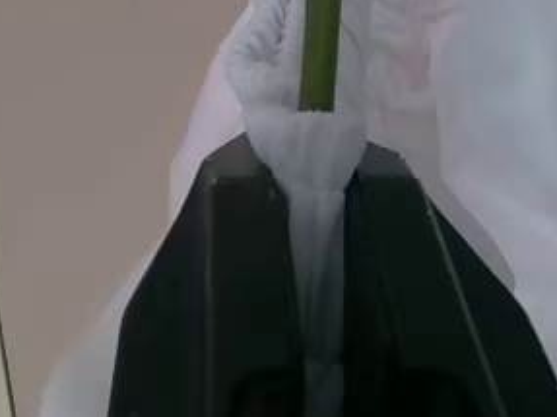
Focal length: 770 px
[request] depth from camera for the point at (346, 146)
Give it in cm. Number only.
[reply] 7.5
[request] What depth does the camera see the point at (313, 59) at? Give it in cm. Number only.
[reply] 7.6
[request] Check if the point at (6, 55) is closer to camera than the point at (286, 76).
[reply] no
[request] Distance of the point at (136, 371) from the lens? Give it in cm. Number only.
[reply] 6.3
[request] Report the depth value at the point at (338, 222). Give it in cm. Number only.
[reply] 7.6
